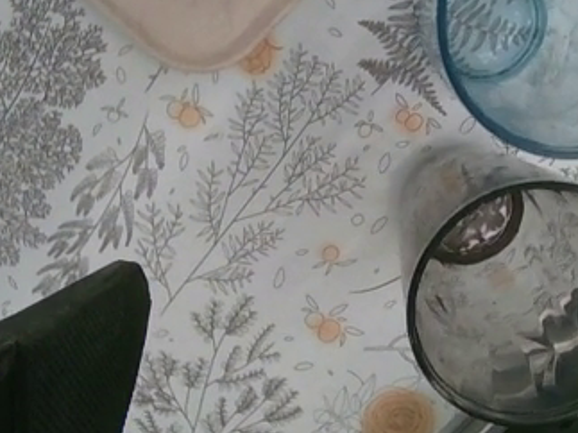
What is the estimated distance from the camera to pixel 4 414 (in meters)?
0.095

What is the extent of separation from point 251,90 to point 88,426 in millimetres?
239

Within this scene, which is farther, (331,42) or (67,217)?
(67,217)

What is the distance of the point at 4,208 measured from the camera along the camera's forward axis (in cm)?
36.3

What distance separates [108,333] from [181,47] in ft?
0.753

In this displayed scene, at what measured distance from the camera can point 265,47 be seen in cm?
33.5

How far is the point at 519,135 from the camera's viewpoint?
0.683 feet

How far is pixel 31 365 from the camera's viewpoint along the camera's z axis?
0.101 m

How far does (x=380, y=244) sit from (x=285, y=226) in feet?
0.162

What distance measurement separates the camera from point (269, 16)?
0.329m

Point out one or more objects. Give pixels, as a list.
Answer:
- grey glass (532,306)
- blue glass (577,8)

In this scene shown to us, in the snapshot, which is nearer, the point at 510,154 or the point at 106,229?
the point at 510,154

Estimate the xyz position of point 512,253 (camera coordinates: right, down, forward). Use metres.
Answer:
(0.110, 0.018, 0.336)

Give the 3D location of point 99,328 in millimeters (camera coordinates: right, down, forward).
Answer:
(-33, 19, 126)

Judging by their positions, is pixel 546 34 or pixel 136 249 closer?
pixel 546 34

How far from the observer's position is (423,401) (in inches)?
14.97

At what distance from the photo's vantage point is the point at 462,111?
338mm

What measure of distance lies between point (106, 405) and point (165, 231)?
23.6 cm
